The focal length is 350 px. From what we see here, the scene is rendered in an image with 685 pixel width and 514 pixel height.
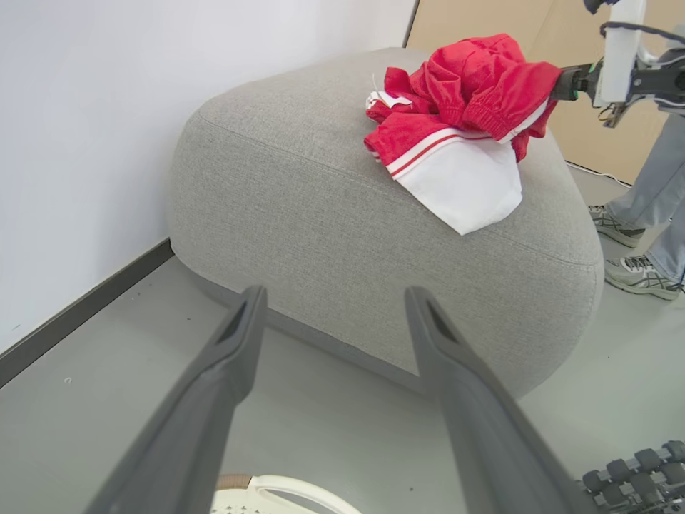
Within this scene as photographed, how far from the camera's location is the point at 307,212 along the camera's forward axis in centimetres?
37.7

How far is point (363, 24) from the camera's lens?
1067mm

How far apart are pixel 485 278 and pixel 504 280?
18 millimetres

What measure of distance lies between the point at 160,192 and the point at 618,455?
84.7cm

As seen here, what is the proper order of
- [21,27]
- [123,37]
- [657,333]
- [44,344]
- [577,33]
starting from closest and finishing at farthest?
[21,27]
[123,37]
[44,344]
[657,333]
[577,33]

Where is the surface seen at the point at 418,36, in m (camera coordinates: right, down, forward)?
(0.344, -1.001, 1.524)

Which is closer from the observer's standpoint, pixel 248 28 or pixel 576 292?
pixel 576 292

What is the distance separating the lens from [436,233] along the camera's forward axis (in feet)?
1.157

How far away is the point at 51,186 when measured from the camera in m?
0.383

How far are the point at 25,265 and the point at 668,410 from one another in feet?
3.430

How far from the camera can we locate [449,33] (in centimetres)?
148.4

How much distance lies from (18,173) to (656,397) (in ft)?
3.432

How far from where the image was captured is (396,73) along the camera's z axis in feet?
1.260

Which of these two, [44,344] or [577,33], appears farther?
[577,33]

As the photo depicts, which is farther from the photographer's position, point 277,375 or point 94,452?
point 277,375

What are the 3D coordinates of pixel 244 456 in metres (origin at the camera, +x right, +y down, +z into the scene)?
(-0.119, 0.242, 0.425)

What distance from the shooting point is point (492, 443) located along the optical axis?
6.2cm

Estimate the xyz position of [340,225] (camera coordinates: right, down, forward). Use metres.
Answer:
(-0.003, -0.035, 0.372)

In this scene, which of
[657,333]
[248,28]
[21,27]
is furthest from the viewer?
[657,333]

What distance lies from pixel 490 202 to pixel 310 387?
35.8 cm

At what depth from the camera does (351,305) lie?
16.24 inches

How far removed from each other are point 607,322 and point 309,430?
2.423 ft

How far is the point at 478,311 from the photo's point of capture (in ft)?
1.201
